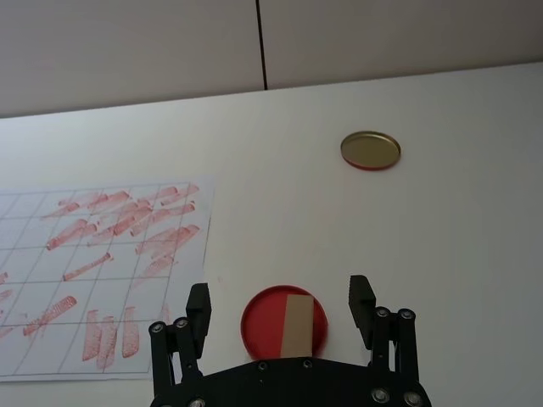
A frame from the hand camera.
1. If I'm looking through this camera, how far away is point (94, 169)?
39.5 cm
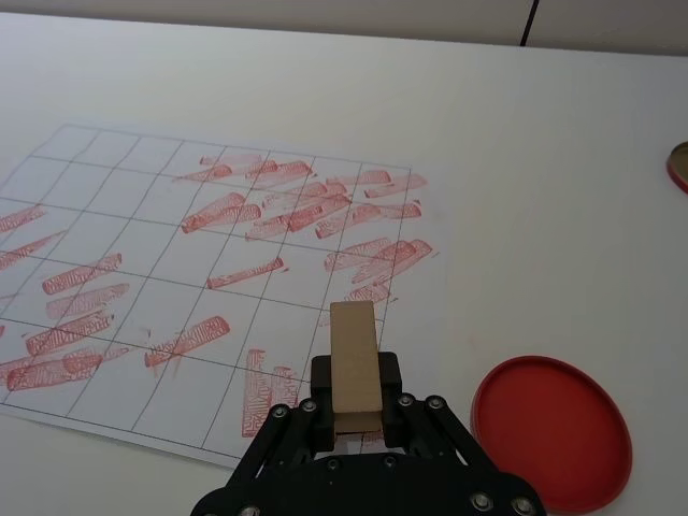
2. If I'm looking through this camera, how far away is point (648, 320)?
22.2 cm
